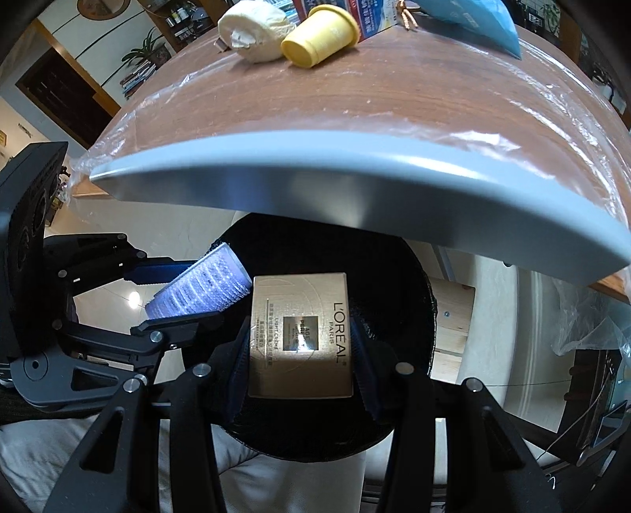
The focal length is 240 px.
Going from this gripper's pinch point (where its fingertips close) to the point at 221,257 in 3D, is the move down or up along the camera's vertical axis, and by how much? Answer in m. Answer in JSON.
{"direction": "up", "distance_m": 0.042}

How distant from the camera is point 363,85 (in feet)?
0.301

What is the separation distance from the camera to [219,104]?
4.67 inches

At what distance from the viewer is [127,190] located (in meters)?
0.123

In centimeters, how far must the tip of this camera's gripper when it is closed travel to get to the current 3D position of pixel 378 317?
6.9

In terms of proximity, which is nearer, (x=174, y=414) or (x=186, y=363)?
(x=174, y=414)

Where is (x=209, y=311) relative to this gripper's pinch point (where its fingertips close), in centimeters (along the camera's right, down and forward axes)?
(-5.9, -0.9, 0.9)

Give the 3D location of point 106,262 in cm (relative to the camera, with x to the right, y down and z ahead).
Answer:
(-13.1, -0.2, 12.1)

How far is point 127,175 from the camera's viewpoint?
0.332 feet

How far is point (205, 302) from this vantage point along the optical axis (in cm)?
13.7

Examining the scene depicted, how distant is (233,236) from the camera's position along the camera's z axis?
0.229 meters

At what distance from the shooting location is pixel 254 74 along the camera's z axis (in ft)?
0.402

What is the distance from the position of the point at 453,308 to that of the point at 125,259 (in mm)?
455

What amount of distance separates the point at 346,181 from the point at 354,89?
68 mm

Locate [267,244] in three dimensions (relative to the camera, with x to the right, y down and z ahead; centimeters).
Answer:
(-3.3, -2.0, 21.7)

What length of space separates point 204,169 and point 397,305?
0.155 metres

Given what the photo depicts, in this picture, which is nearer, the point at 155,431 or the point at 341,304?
the point at 155,431

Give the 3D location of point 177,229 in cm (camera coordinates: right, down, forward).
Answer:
(-60.4, -17.6, 102.9)

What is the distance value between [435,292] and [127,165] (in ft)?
1.470

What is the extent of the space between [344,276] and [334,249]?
8.9 cm

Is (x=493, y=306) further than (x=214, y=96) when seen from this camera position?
Yes

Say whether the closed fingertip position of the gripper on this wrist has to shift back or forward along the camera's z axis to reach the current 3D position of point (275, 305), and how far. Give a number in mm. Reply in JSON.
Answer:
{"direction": "back", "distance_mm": 20}

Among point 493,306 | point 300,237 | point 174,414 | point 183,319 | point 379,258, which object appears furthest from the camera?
point 493,306

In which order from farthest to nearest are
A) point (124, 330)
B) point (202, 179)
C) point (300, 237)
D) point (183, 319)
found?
point (124, 330) > point (300, 237) > point (183, 319) > point (202, 179)

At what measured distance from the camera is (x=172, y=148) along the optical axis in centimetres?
8.4

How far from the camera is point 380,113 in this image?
0.083 metres

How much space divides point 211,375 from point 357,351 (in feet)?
0.191
